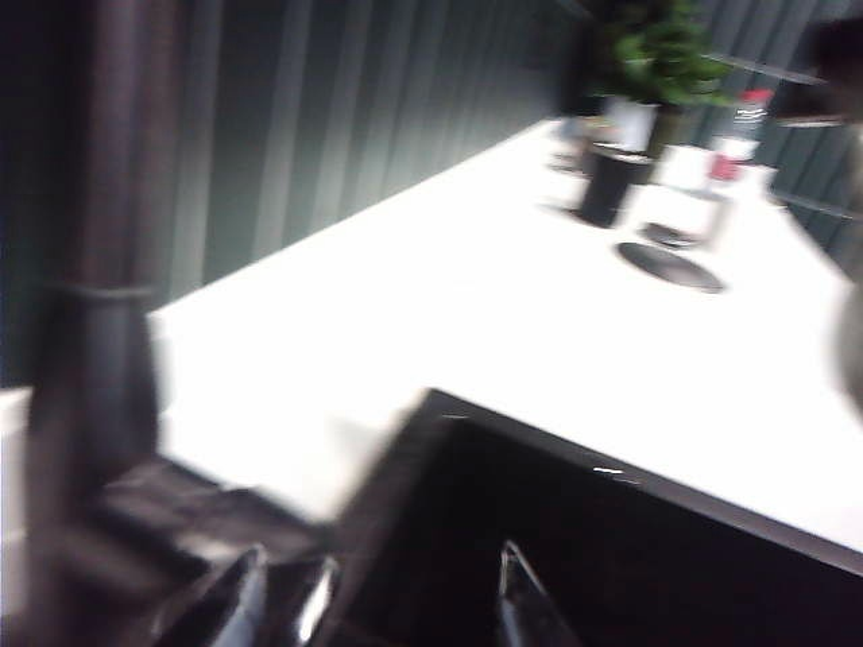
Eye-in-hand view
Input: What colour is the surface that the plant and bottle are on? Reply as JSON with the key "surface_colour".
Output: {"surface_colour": "white"}
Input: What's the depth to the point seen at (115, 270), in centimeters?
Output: approx. 14.4cm
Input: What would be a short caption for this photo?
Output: Blurry view across a white counter
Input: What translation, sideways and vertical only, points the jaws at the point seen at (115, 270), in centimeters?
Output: 6.8cm to the left, then 2.0cm up
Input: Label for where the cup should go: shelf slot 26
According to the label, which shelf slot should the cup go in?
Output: The cup should go in shelf slot 26.
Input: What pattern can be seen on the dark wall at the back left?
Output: The wall has lighter, roughly vertical stripes or ridges.
